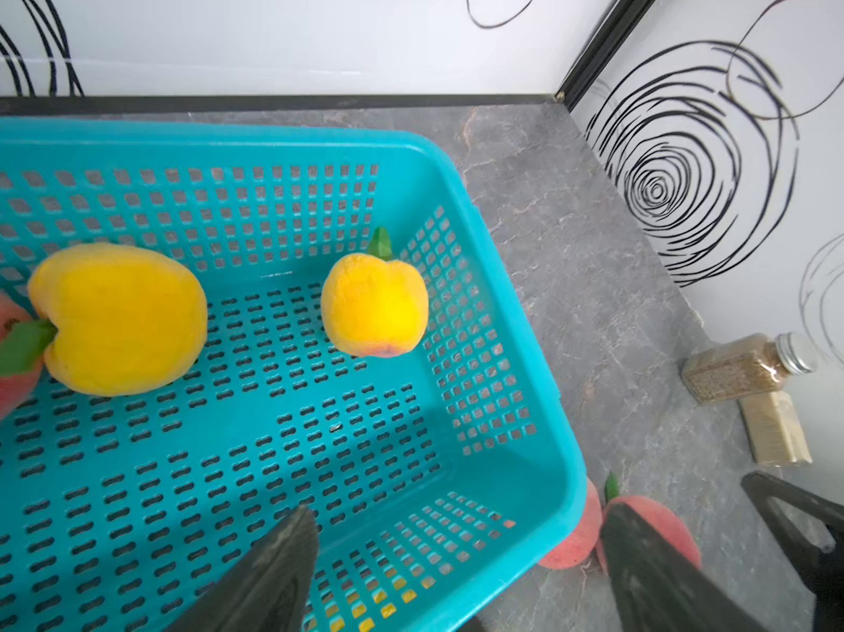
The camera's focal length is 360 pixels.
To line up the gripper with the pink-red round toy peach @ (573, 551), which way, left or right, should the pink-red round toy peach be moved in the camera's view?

left

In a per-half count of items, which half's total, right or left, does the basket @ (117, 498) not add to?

right

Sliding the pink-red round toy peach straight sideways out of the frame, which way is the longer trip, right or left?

left

